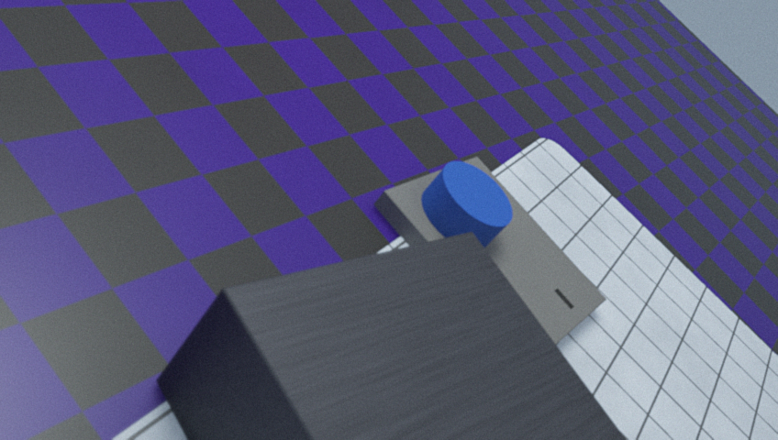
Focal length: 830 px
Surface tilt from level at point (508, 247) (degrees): 0°
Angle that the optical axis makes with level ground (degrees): 34°
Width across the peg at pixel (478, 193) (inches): 1.5 in
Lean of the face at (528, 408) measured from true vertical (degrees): 90°
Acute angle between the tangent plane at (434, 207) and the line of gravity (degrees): 0°
